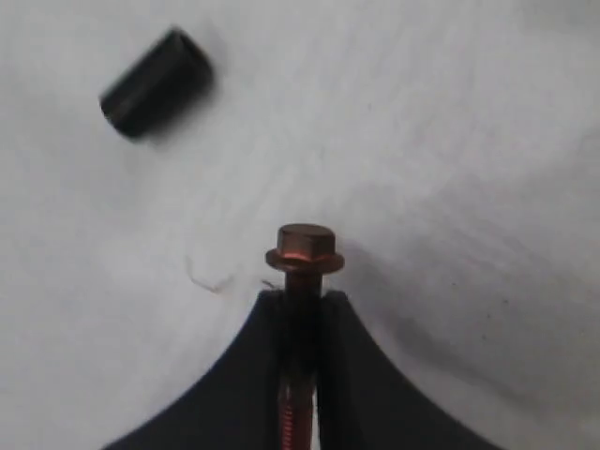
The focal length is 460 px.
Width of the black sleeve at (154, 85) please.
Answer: Around 2.3 cm
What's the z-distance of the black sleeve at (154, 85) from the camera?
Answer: Around 13.2 cm
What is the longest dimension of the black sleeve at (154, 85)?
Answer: Around 3.6 cm
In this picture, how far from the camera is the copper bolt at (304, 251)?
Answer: Around 10.4 cm
